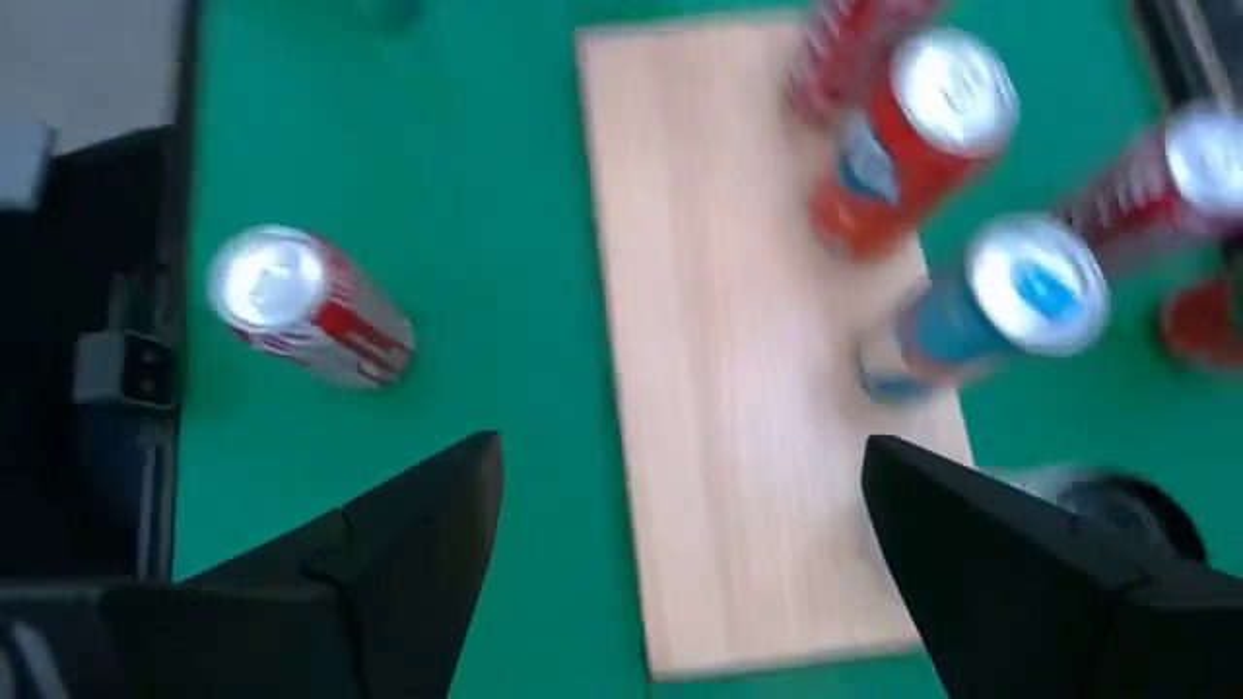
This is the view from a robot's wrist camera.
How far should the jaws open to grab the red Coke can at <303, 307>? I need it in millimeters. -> Approximately 59 mm.
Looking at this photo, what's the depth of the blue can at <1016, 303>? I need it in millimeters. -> Approximately 239 mm.
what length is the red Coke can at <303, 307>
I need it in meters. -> Approximately 0.118 m.
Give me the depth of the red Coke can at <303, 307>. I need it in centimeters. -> Approximately 29.2 cm.
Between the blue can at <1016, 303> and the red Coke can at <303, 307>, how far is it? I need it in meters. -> Approximately 0.304 m.
